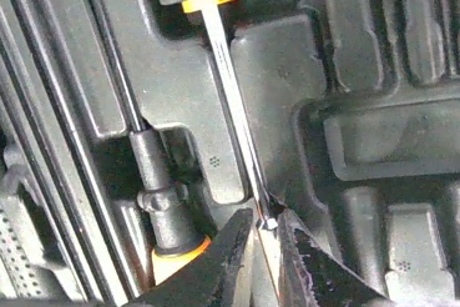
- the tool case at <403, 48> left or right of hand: right
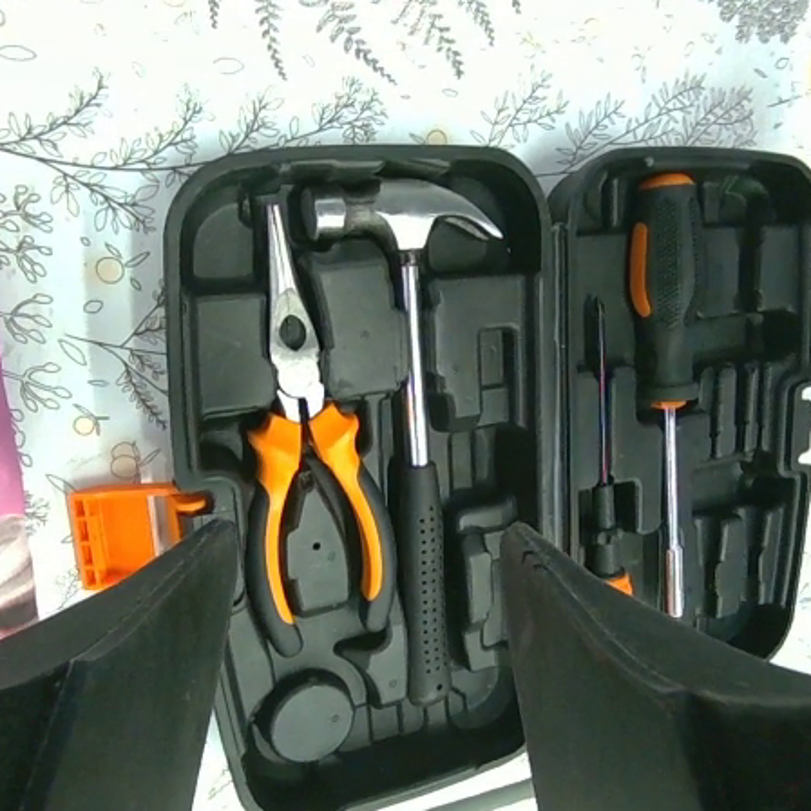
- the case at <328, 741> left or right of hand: left
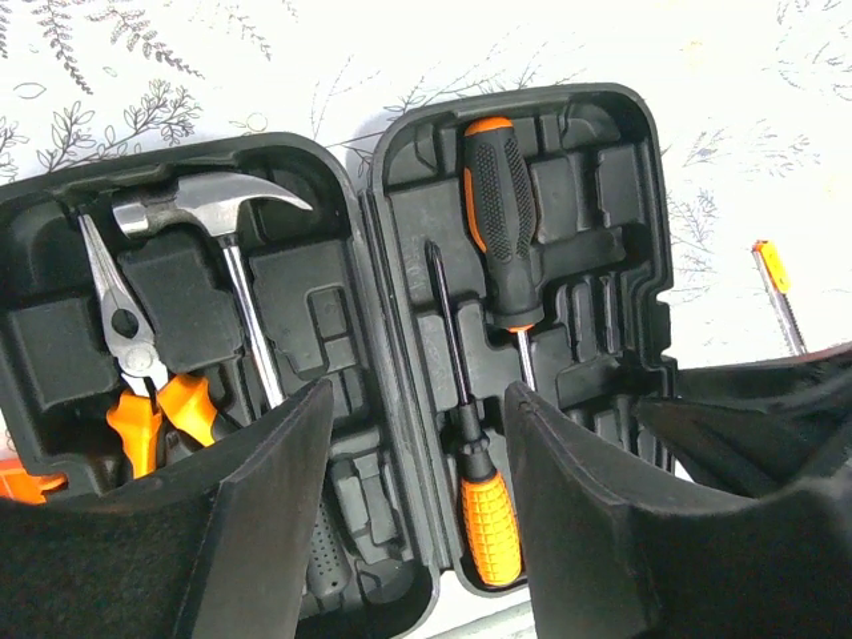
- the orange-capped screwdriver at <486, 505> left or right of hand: right
